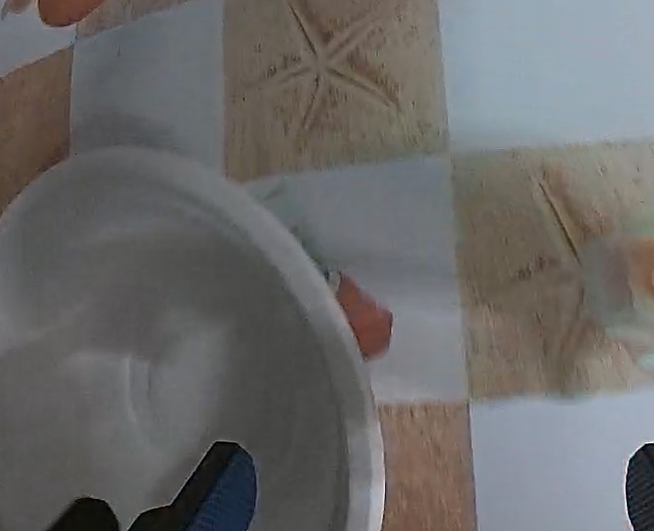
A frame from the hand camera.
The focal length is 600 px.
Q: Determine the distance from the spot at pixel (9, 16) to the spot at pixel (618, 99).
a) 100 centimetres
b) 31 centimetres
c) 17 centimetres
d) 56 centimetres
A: b
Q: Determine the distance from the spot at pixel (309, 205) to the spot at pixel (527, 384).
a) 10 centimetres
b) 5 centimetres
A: a
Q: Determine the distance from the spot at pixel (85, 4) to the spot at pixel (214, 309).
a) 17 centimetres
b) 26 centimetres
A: a
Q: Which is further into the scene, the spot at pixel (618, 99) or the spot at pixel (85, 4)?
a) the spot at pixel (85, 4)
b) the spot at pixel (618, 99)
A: a
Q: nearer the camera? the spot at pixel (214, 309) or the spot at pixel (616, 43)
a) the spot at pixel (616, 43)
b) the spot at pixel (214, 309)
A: a
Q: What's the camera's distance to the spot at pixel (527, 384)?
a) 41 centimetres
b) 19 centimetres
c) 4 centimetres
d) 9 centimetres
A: b
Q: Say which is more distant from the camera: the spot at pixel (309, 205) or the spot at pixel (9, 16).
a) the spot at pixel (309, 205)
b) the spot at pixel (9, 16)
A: b
